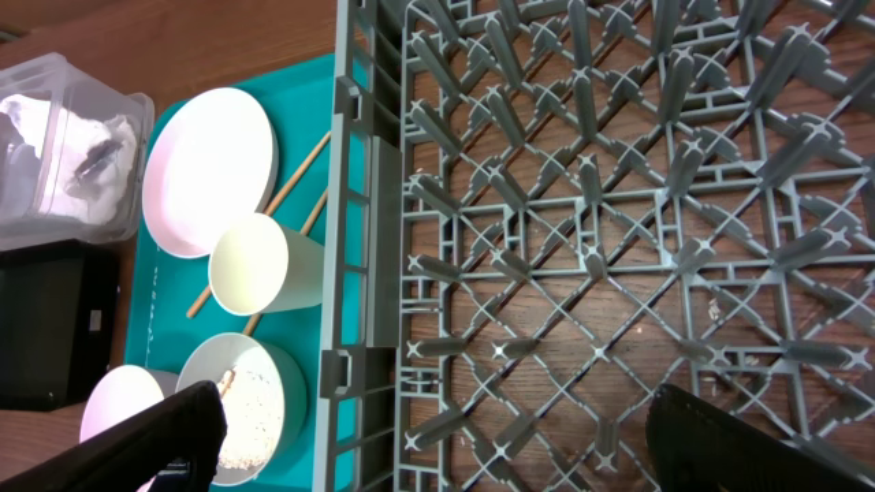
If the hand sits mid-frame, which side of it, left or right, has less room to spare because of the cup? left
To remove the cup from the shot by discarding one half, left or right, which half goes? left
